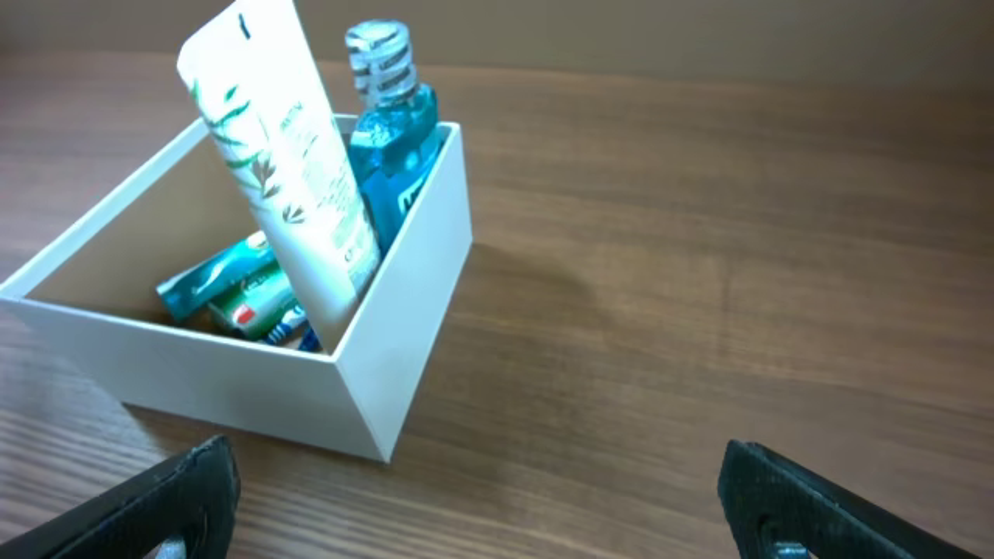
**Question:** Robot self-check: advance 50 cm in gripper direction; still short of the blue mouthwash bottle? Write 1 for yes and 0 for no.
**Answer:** 0

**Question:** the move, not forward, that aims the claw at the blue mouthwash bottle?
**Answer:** Shift 5.1 cm to the left and 2.5 cm up.

